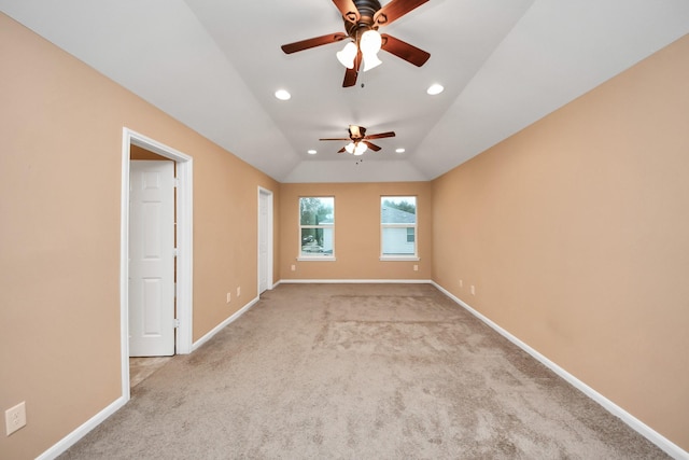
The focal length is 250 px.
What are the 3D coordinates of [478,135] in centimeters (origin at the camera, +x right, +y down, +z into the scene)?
(177, -125, 330)

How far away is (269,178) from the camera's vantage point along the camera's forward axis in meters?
5.34

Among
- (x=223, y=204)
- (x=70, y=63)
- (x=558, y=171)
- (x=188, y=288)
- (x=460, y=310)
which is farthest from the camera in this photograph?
(x=460, y=310)

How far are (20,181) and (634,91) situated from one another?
3682mm

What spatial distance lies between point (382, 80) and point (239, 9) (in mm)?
1385

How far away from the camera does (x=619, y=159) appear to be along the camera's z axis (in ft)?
5.75

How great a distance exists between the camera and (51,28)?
4.51 ft

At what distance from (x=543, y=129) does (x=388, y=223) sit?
3889 millimetres

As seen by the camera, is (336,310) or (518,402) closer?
(518,402)

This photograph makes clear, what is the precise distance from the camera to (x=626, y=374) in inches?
67.3

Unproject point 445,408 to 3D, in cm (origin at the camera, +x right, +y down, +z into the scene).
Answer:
(74, 132, 185)

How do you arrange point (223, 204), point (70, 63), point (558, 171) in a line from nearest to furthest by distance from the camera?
point (70, 63) → point (558, 171) → point (223, 204)

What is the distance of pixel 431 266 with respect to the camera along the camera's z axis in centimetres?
601

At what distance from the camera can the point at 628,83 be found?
5.55 ft

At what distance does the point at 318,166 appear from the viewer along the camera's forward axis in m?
5.72

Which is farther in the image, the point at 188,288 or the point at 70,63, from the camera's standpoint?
the point at 188,288

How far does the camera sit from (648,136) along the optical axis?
1.58 meters

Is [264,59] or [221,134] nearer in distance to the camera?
[264,59]

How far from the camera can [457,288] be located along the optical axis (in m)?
4.54

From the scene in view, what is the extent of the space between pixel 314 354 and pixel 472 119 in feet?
10.8

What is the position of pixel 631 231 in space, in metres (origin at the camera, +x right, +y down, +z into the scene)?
(1.93, 0.01, 1.68)

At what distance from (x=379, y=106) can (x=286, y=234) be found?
3945 millimetres

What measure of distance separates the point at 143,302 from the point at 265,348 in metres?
1.35
